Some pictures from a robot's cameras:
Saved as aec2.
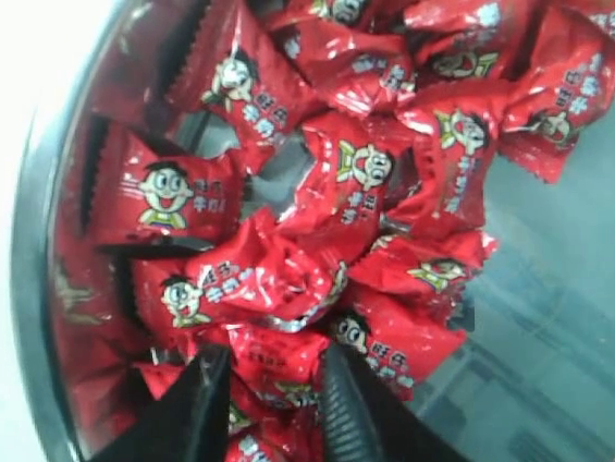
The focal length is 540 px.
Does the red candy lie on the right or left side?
right
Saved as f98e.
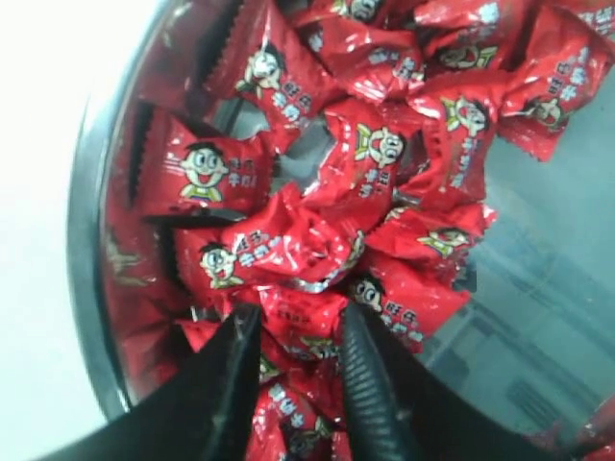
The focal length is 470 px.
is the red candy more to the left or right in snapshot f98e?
right
